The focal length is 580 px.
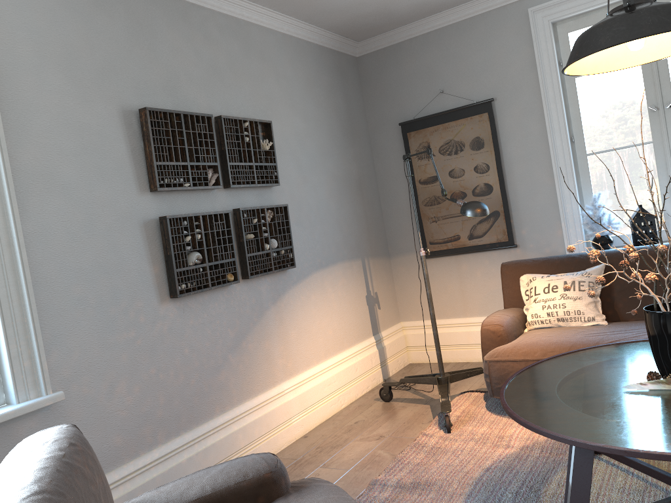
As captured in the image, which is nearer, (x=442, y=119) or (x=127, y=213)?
(x=127, y=213)

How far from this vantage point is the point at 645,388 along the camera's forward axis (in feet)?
6.77

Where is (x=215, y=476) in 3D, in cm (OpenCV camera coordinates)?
(-37, 71, 179)

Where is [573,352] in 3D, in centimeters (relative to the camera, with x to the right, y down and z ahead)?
(110, 48, 270)

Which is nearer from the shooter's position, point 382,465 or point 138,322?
point 138,322

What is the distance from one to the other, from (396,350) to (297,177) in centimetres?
172

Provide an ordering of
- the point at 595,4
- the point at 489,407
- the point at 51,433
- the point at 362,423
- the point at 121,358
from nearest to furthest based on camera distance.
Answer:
the point at 51,433 → the point at 121,358 → the point at 489,407 → the point at 362,423 → the point at 595,4

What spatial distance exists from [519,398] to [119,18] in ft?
8.38

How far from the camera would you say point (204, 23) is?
340 cm

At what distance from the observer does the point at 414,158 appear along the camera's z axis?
4.73m

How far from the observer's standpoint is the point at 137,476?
2.62m

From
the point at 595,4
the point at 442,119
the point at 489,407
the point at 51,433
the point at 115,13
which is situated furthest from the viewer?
the point at 442,119

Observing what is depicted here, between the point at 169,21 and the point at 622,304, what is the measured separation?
3.08 metres

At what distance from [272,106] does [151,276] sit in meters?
1.56

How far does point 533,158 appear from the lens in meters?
4.28

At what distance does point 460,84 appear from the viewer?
451cm

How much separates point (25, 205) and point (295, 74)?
7.47ft

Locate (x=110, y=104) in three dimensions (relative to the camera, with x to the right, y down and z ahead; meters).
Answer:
(-1.07, -0.68, 2.77)

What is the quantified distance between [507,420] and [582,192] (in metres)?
1.83

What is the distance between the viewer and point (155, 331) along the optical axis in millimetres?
2828

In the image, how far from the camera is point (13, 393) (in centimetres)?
222

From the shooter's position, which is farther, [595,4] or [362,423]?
[595,4]

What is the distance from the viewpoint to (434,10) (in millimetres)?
4387
